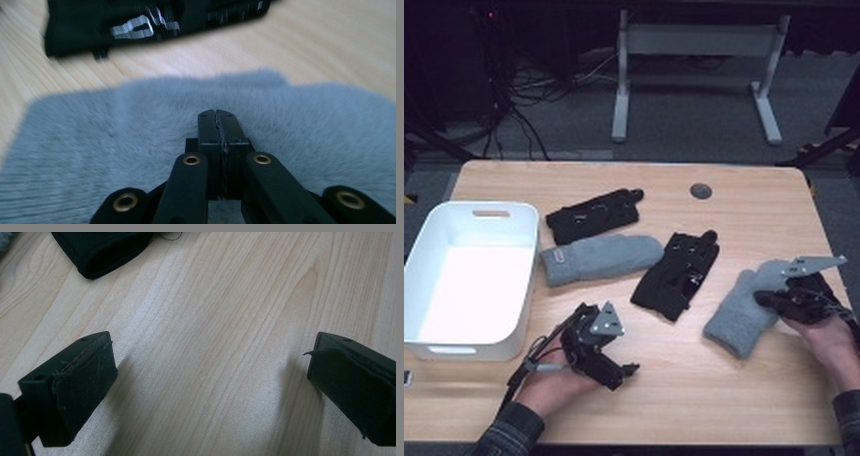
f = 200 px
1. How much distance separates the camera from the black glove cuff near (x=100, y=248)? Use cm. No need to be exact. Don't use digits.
Eleven centimetres.
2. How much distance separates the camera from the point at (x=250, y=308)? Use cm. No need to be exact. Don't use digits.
Eleven centimetres.
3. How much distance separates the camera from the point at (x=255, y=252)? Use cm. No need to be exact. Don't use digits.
Thirteen centimetres.
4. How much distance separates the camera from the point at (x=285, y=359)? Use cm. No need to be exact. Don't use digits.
Ten centimetres.
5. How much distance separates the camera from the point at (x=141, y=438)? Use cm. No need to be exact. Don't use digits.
Nine centimetres.
